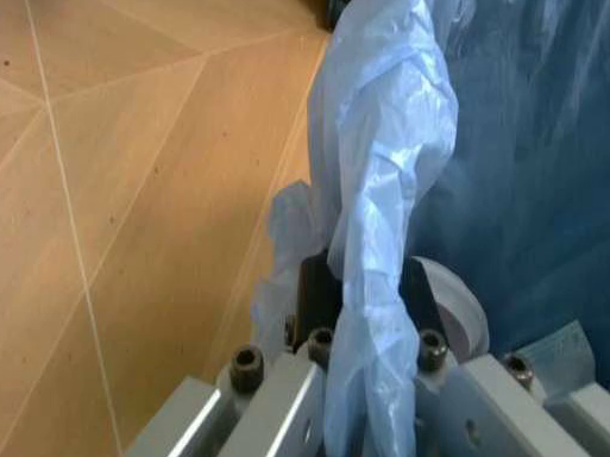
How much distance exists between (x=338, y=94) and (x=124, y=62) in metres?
0.496

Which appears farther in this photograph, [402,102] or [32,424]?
[32,424]

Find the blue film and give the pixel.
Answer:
(378, 258)

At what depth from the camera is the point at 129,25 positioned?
0.540 metres

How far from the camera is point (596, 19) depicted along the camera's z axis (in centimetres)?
16.1

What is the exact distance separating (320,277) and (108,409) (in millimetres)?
344

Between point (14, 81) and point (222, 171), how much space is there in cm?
26.4

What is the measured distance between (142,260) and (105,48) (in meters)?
0.239

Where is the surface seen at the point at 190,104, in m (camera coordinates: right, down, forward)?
(-0.147, -0.120, 0.509)

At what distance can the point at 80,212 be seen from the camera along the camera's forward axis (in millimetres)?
437

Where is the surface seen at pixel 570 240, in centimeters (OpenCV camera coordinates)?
(14.6, 0.5, 20.3)

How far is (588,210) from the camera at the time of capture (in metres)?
0.194

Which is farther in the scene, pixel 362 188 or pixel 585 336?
pixel 585 336

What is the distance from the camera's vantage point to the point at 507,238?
0.724 feet

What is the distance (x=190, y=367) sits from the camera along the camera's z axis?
1.302 ft

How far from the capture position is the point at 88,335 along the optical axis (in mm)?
393

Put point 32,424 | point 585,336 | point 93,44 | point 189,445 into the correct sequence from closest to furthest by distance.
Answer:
point 189,445 → point 585,336 → point 32,424 → point 93,44

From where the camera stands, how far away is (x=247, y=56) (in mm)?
551
